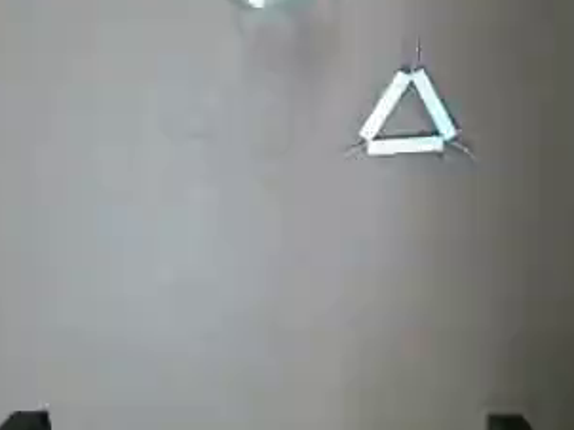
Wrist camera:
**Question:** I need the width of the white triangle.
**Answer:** The width of the white triangle is 6.6 cm.

